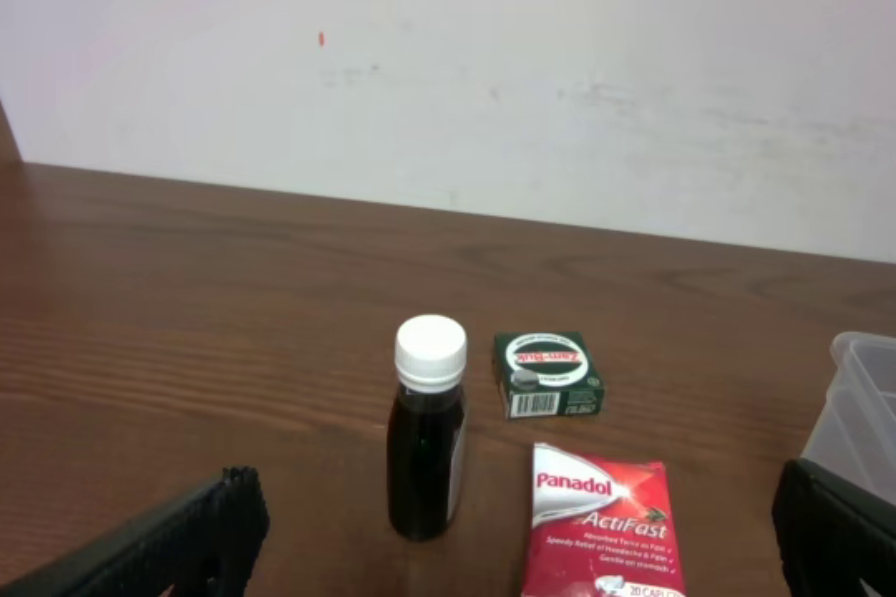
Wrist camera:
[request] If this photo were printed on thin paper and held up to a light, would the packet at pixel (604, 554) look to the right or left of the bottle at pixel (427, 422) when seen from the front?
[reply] right
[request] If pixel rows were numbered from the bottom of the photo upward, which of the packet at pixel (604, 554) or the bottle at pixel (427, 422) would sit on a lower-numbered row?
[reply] the packet
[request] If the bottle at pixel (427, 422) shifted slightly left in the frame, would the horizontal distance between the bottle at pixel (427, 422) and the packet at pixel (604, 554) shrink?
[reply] no
